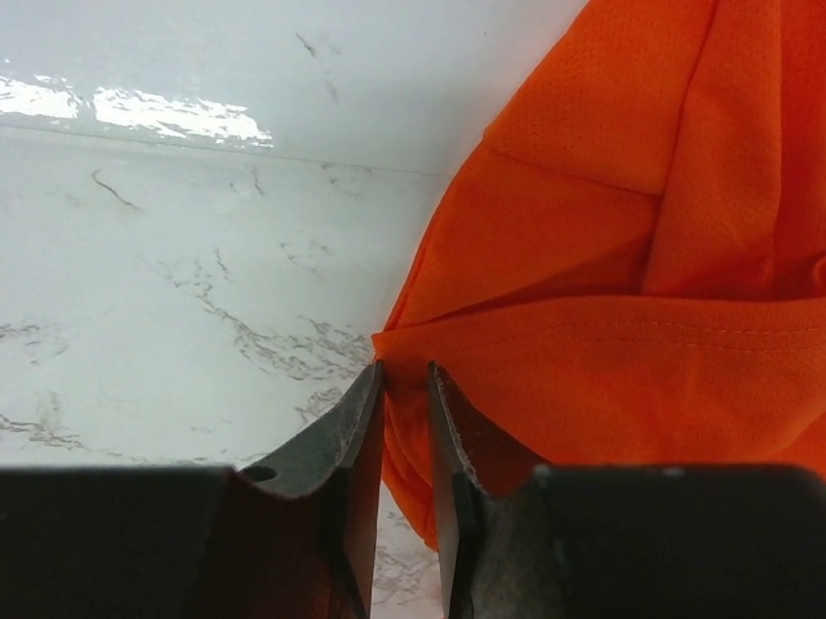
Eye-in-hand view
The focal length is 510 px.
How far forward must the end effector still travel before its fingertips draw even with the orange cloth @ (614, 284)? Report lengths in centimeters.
Around 1.9cm forward.
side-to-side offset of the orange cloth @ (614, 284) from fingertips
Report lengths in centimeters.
Should be 6.1cm to the right.
